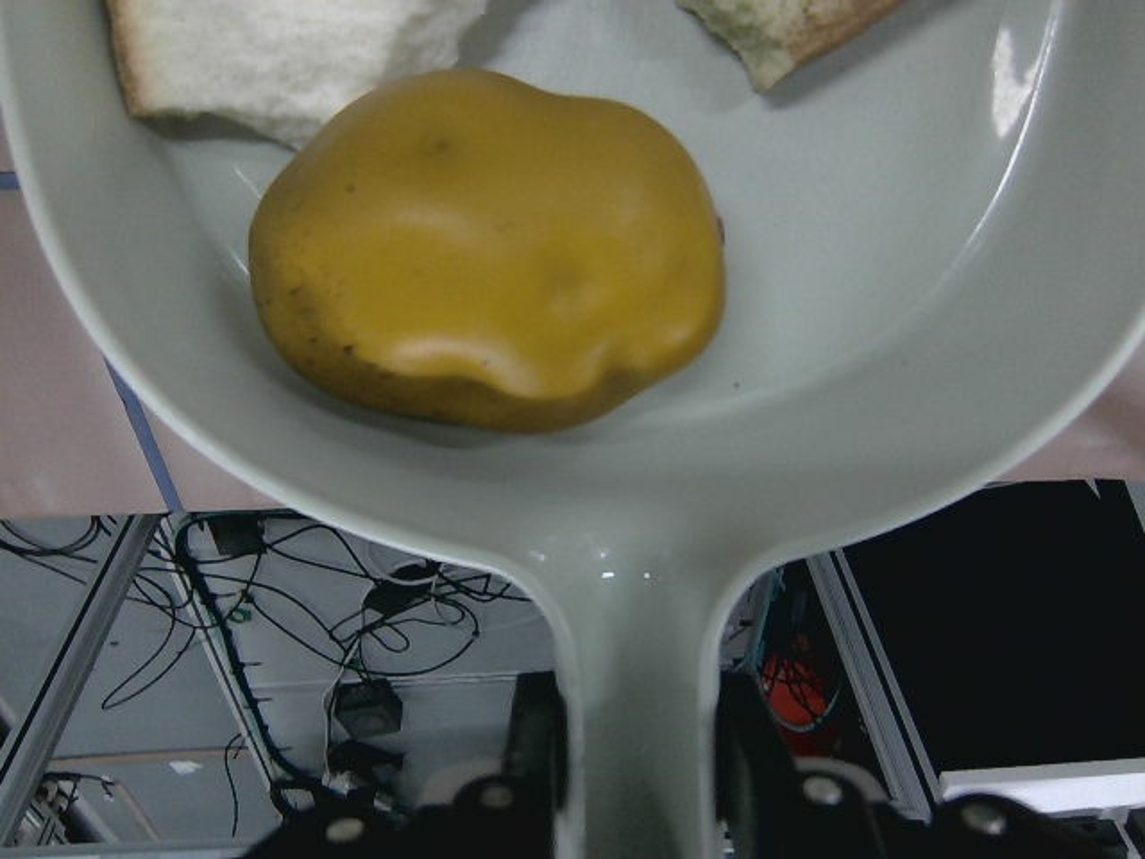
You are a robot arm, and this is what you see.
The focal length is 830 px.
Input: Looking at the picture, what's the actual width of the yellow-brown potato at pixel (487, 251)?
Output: About 89 mm.
